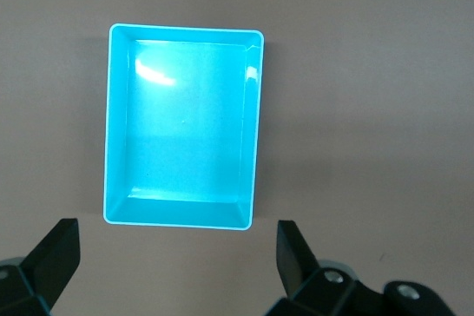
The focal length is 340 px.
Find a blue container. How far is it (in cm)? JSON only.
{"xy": [183, 84], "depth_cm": 63.0}
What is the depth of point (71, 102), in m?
0.630
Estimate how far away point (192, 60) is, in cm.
62.8
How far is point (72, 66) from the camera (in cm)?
62.6
